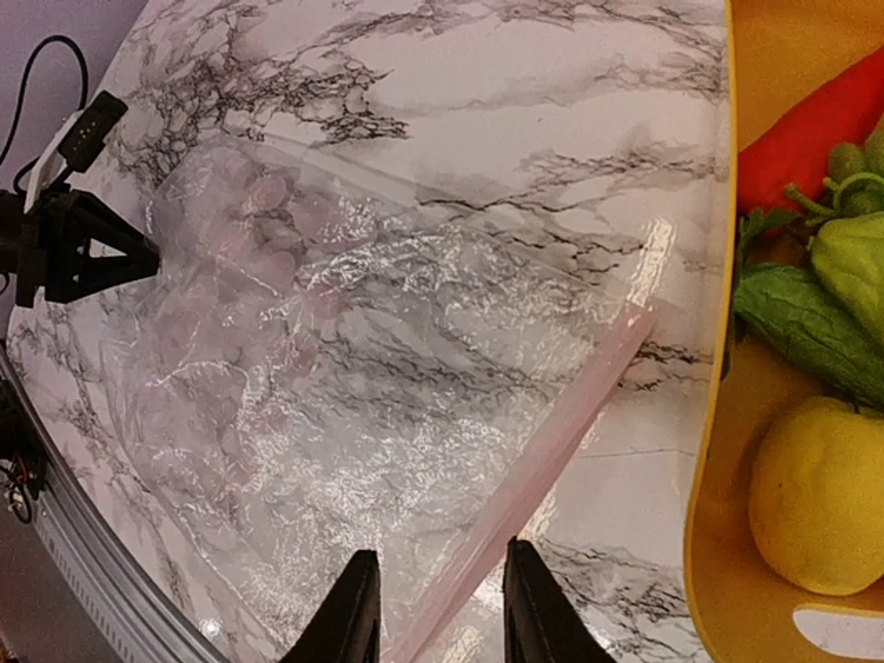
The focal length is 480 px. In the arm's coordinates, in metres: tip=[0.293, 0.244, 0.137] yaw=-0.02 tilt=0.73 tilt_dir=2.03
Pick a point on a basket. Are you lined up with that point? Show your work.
Basket: at (793, 44)
Spot straight below the gripper: (539, 483)
Offset right in the image ≈ 0.172 m
Offset up in the image ≈ 0.219 m
Image right, in the arm's axes = (cos(yaw), sin(yaw)) = (cos(-0.02), sin(-0.02)) = (1.000, -0.020)
Image up, in the arm's axes = (-sin(yaw), cos(yaw)) = (0.020, 1.000)
Move = offset right × image right + offset up × image up = 0.172 × (1.000, -0.020) + 0.219 × (0.020, 1.000) = (0.176, 0.216) m
New position = tip + move = (0.293, 0.244) + (0.176, 0.216) = (0.469, 0.460) m
Length of the move = √(0.176² + 0.216²) = 0.279 m
Lined up (within 0.02 m)? 0.279 ≥ 0.02, so no
